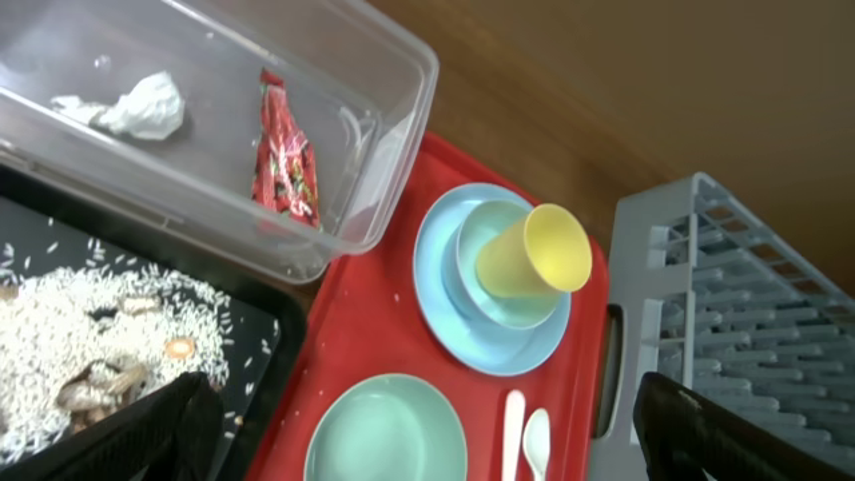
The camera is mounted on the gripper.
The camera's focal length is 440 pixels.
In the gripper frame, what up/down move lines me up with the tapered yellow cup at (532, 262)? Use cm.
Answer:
Shift 9.2 cm down.
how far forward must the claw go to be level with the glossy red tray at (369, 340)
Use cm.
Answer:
It's 21.7 cm.
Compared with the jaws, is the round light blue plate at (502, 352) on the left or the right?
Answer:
Pretty sure it's right.
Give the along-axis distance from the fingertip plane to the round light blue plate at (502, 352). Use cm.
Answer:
25.6 cm along the approach axis.
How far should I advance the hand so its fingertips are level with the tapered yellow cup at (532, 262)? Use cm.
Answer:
About 22.8 cm, forward only.
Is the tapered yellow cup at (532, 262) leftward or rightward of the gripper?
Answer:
It's right for the tapered yellow cup at (532, 262).
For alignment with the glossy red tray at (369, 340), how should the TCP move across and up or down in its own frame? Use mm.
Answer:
You'd move 48 mm left and 160 mm down.
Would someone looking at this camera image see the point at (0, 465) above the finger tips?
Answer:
No.
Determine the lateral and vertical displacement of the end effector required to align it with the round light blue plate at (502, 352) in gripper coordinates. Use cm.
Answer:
Move 7.2 cm right and 20.6 cm down.
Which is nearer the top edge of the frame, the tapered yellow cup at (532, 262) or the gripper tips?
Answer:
The tapered yellow cup at (532, 262) is closer to the top edge than the gripper tips.
